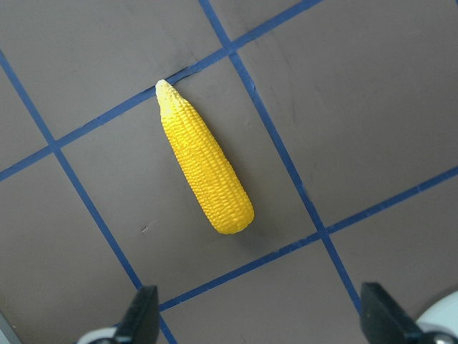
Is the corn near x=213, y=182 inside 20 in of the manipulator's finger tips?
yes

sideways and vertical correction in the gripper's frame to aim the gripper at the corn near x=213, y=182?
1.2 in to the left, 1.1 in up

